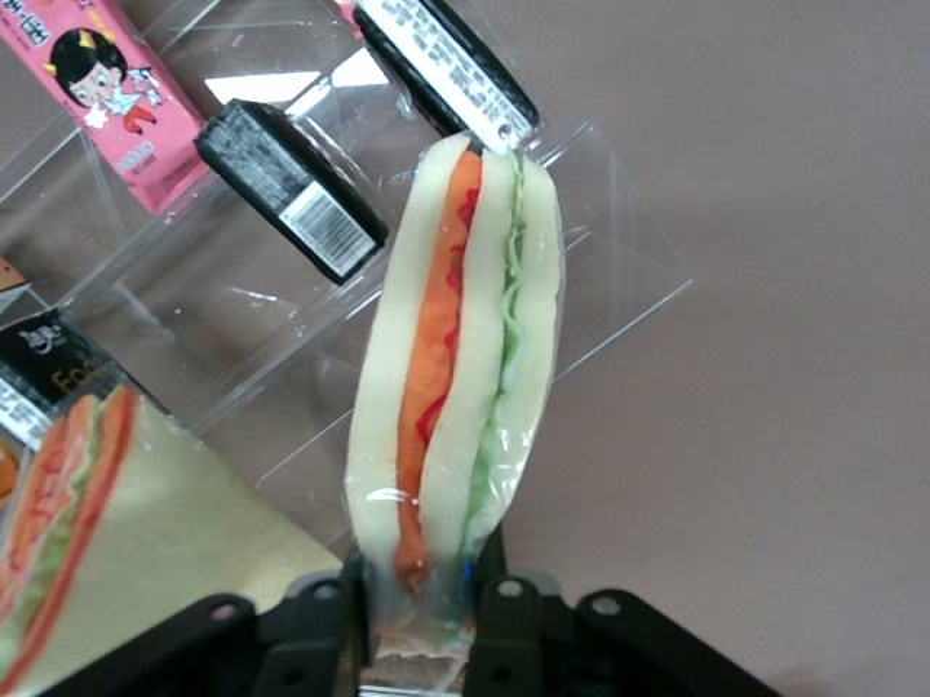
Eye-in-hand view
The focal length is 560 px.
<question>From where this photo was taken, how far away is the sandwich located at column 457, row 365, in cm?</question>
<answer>That's 15.3 centimetres.</answer>
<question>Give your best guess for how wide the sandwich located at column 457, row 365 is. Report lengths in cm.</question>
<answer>Maybe 5.0 centimetres.</answer>
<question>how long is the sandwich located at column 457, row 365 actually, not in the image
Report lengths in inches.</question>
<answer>Around 5.9 inches, longest side.</answer>
